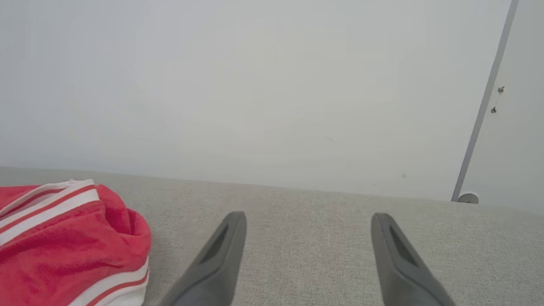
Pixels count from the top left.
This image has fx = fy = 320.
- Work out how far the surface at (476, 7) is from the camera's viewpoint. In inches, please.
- 17.7 in
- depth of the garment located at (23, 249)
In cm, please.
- 21.8 cm
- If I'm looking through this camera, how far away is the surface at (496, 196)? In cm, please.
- 62.3 cm
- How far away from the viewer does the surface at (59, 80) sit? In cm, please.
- 63.3 cm
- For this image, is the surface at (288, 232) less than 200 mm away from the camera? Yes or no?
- No
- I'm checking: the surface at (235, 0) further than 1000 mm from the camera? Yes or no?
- No
